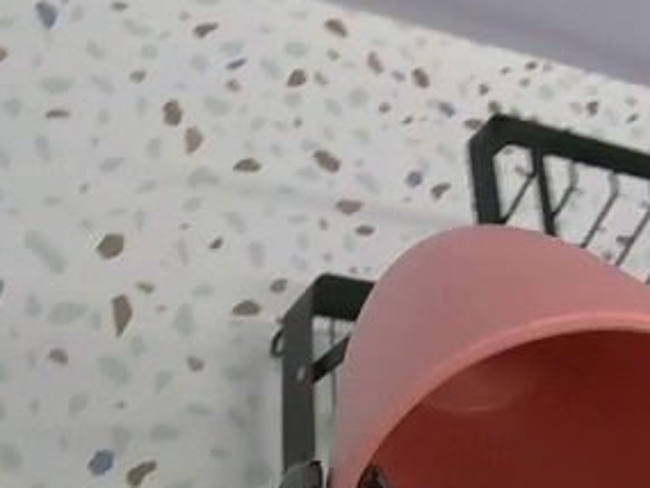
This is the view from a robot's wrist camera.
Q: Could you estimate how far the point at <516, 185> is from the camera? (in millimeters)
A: Estimated at 716 mm.
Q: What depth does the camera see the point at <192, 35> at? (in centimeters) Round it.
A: The point at <192, 35> sits about 66 cm away.
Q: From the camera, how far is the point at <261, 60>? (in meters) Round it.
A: Roughly 0.67 m from the viewpoint.
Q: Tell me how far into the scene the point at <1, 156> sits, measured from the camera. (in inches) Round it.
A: Roughly 22 in.
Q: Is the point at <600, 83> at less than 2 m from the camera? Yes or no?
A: Yes.
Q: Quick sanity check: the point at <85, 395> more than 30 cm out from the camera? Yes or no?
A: Yes.
